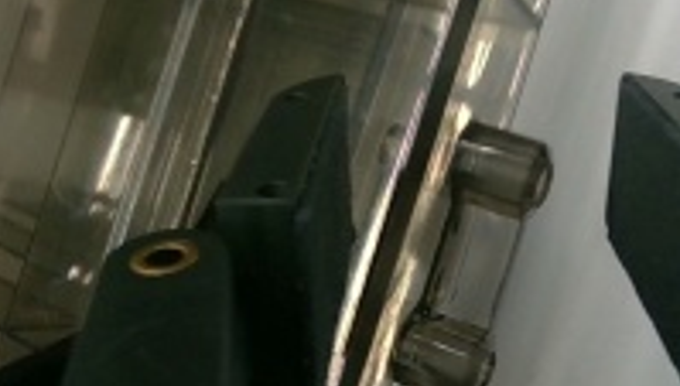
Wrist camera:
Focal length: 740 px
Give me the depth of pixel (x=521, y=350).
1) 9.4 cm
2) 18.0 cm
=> 2)
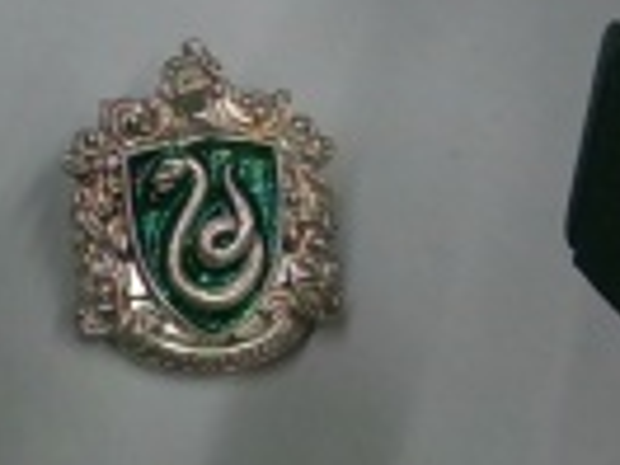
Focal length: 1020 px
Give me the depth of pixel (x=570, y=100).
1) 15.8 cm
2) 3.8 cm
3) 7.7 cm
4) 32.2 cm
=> 1)
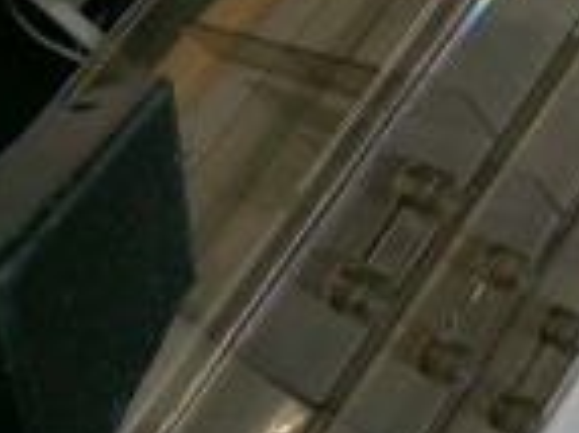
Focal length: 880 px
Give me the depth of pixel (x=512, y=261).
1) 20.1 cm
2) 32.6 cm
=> 1)
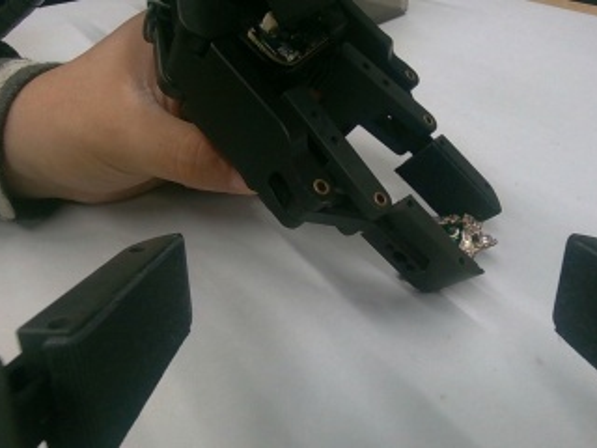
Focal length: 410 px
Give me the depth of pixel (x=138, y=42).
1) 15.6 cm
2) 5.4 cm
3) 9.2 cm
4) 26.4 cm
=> 1)
